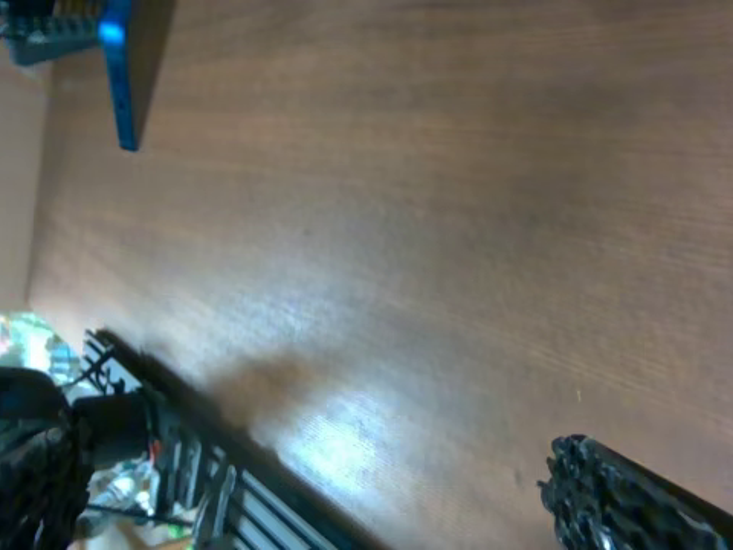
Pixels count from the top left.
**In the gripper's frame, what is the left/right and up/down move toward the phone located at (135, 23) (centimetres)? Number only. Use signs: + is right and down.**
(-7.0, -8.0)

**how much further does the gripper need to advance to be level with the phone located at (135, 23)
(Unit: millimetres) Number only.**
130

